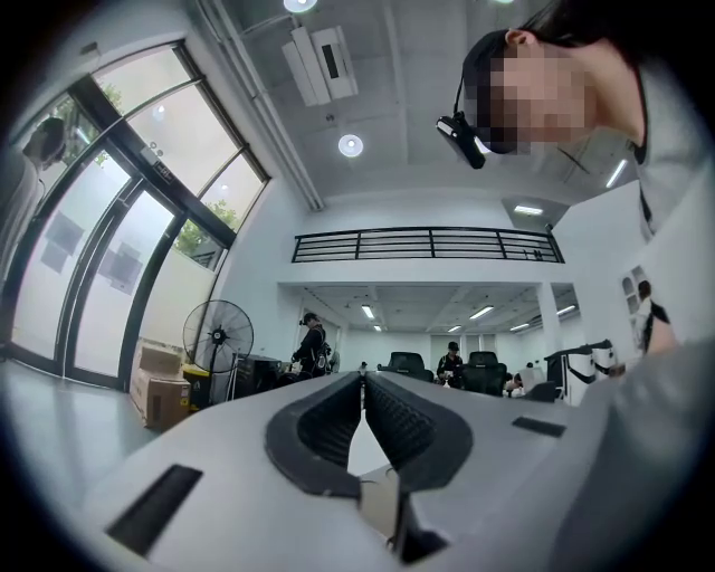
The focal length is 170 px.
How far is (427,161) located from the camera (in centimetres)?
431.1

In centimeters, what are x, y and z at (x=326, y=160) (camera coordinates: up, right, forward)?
(395.4, -103.4, 453.1)

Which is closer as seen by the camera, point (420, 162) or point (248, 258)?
point (248, 258)

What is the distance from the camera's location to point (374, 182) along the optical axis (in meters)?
4.490

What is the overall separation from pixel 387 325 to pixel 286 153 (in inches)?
275.50

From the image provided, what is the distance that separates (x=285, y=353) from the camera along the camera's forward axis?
12.369 feet

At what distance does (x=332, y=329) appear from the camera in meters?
7.116

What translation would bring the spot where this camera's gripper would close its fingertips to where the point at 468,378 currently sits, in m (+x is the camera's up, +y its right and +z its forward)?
(-1.030, 1.266, 1.516)

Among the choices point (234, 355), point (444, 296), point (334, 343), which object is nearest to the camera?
point (234, 355)

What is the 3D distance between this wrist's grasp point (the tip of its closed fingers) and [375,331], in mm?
7843

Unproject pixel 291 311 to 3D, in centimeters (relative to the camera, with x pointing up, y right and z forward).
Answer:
(-65.6, -177.2, 414.5)

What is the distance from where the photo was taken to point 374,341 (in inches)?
294.25

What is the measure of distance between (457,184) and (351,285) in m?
4.004

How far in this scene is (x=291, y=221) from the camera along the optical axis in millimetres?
4151

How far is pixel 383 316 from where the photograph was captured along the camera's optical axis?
6.030 metres

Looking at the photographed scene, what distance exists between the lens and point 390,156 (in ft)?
14.115

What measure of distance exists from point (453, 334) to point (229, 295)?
26.974ft

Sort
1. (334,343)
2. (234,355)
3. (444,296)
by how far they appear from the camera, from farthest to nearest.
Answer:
(334,343) > (444,296) > (234,355)

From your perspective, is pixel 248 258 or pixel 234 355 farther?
pixel 248 258

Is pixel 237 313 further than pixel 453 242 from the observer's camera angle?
No

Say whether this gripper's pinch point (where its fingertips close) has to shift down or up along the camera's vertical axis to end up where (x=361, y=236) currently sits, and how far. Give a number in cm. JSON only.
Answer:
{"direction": "up", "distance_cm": 124.4}

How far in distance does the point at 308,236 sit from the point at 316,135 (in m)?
3.041

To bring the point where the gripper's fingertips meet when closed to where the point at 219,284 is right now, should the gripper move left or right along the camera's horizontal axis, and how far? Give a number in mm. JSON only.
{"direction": "left", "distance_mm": 2373}

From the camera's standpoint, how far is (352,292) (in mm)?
4496

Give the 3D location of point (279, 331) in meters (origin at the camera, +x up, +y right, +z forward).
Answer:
(-1.070, -1.874, 3.670)

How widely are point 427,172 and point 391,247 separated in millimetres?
2870

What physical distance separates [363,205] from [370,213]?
456 millimetres
